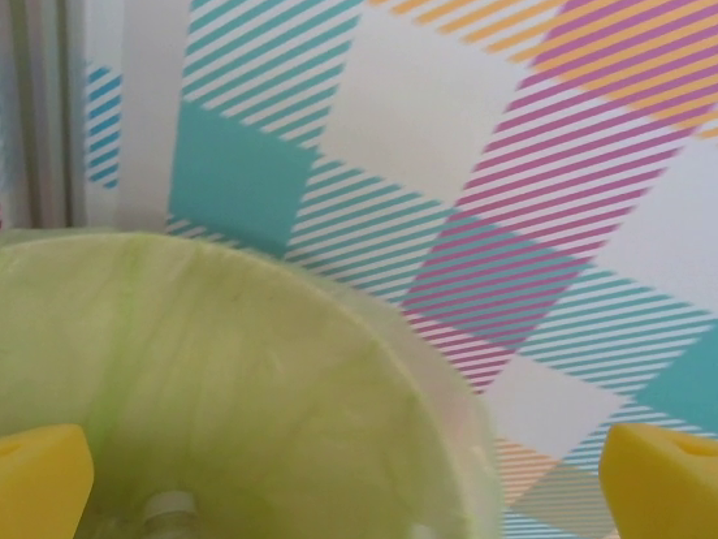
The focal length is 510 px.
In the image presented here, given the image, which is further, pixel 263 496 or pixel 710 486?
pixel 263 496

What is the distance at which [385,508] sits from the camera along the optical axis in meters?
0.26

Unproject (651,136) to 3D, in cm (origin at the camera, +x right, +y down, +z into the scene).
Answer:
(14.7, -6.7, 25.8)

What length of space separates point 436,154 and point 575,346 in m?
0.17

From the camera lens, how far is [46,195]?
32.8cm

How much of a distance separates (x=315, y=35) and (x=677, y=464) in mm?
248

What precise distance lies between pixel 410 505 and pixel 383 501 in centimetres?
3.1

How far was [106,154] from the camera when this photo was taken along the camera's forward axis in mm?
330

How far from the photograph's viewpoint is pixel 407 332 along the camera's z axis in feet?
0.86

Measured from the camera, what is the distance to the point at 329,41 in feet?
0.86

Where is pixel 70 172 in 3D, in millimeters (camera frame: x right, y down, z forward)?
(-192, -64, 330)

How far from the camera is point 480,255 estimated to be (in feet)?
1.05

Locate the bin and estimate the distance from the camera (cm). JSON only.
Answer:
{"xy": [427, 374], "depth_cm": 24.8}

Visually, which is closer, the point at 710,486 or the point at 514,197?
the point at 710,486

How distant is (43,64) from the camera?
27.1cm

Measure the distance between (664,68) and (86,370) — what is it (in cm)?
34.6

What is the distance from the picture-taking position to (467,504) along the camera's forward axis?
0.21 metres

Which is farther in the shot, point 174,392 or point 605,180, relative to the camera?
point 174,392
